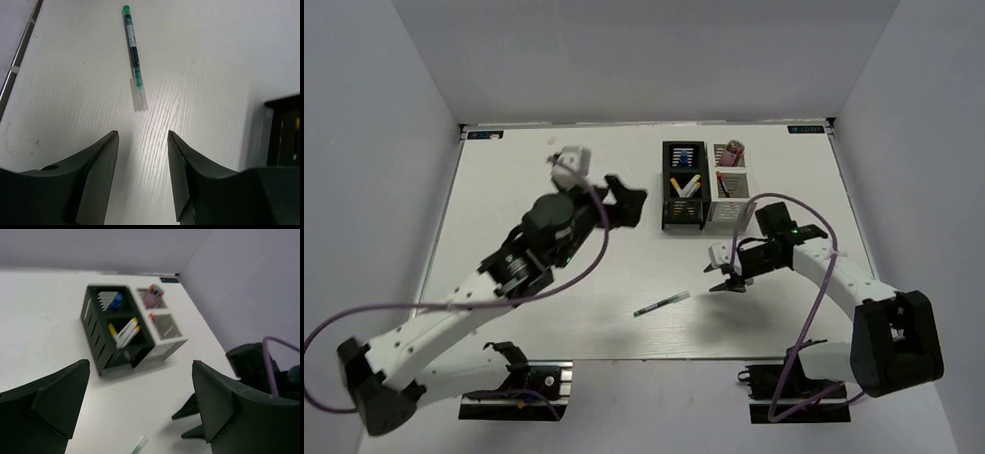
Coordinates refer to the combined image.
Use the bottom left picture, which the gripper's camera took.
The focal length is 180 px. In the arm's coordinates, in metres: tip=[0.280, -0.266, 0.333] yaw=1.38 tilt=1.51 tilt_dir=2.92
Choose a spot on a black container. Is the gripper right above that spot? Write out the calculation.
Black container: at (110, 329)
Spot straight below the gripper: (77, 430)
Error right in the picture ≈ 0.011 m
Error up in the picture ≈ 0.184 m
Picture right, in the arm's axes = (cos(yaw), sin(yaw)) = (cos(1.38), sin(1.38)) = (0.190, 0.982)
Picture up, in the arm's axes = (-sin(yaw), cos(yaw)) = (-0.982, 0.190)
Move = error right × picture right + error up × picture up = 0.011 × (0.190, 0.982) + 0.184 × (-0.982, 0.190) = (-0.179, 0.046) m
Target = tip + move = (0.280, -0.266) + (-0.179, 0.046) = (0.101, -0.220) m
Distance to move = √((-0.179)² + 0.046²) = 0.185 m
Lined up (within 0.02 m)? 0.185 ≥ 0.02, so no
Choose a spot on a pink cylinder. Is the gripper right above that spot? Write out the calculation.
Pink cylinder: at (152, 297)
Spot straight below the gripper: (77, 430)
Error right in the picture ≈ 0.105 m
Error up in the picture ≈ 0.315 m
Picture right, in the arm's axes = (cos(yaw), sin(yaw)) = (cos(1.38), sin(1.38)) = (0.190, 0.982)
Picture up, in the arm's axes = (-sin(yaw), cos(yaw)) = (-0.982, 0.190)
Move = error right × picture right + error up × picture up = 0.105 × (0.190, 0.982) + 0.315 × (-0.982, 0.190) = (-0.289, 0.163) m
Target = tip + move = (0.280, -0.266) + (-0.289, 0.163) = (-0.009, -0.103) m
Distance to move = √((-0.289)² + 0.163²) = 0.332 m
Lined up (within 0.02 m)? 0.332 ≥ 0.02, so no
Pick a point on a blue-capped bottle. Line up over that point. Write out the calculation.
Blue-capped bottle: at (115, 301)
Spot straight below the gripper: (77, 430)
Error right in the picture ≈ 0.008 m
Error up in the picture ≈ 0.249 m
Picture right, in the arm's axes = (cos(yaw), sin(yaw)) = (cos(1.38), sin(1.38)) = (0.190, 0.982)
Picture up, in the arm's axes = (-sin(yaw), cos(yaw)) = (-0.982, 0.190)
Move = error right × picture right + error up × picture up = 0.008 × (0.190, 0.982) + 0.249 × (-0.982, 0.190) = (-0.243, 0.055) m
Target = tip + move = (0.280, -0.266) + (-0.243, 0.055) = (0.037, -0.211) m
Distance to move = √((-0.243)² + 0.055²) = 0.249 m
Already lined up (within 0.02 m)? 0.249 ≥ 0.02, so no
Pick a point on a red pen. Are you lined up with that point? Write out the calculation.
Red pen: at (151, 316)
Spot straight below the gripper: (77, 430)
Error right in the picture ≈ 0.104 m
Error up in the picture ≈ 0.248 m
Picture right, in the arm's axes = (cos(yaw), sin(yaw)) = (cos(1.38), sin(1.38)) = (0.190, 0.982)
Picture up, in the arm's axes = (-sin(yaw), cos(yaw)) = (-0.982, 0.190)
Move = error right × picture right + error up × picture up = 0.104 × (0.190, 0.982) + 0.248 × (-0.982, 0.190) = (-0.224, 0.149) m
Target = tip + move = (0.280, -0.266) + (-0.224, 0.149) = (0.056, -0.117) m
Distance to move = √((-0.224)² + 0.149²) = 0.269 m
Lined up (within 0.02 m)? 0.269 ≥ 0.02, so no
